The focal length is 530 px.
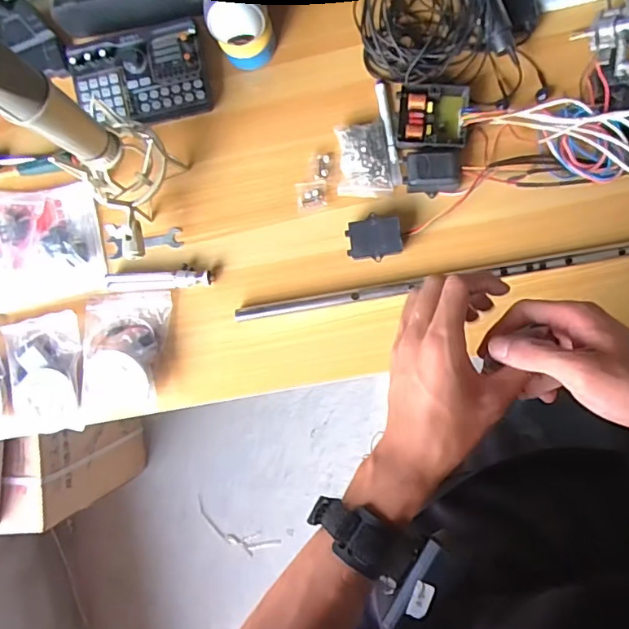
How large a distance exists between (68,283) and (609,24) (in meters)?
0.721

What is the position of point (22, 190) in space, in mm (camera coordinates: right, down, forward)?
(-388, -165, 700)

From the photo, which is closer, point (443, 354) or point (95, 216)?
point (443, 354)

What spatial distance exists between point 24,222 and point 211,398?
335mm

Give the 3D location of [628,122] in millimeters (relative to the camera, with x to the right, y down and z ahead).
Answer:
(350, -214, 586)

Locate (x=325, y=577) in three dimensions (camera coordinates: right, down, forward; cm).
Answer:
(0.7, 16.8, 33.7)

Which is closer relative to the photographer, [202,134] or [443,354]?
[443,354]

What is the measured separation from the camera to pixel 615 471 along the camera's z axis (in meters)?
0.406

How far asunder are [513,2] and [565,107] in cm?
13.9

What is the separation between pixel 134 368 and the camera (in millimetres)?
644

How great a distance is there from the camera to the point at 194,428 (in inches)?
53.26

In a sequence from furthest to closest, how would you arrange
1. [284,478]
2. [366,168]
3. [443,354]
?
[284,478]
[366,168]
[443,354]

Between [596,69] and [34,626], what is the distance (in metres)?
1.581

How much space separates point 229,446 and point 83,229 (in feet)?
2.638

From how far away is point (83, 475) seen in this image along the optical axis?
3.647 feet

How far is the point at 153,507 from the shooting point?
4.447 ft

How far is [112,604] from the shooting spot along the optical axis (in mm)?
1365

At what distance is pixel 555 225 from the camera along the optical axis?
0.620m

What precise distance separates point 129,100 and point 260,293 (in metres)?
0.294

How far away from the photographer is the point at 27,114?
1.457ft

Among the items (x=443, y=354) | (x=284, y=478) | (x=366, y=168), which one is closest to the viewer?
(x=443, y=354)

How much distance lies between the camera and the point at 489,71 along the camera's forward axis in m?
0.638

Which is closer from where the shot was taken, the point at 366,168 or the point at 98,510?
the point at 366,168
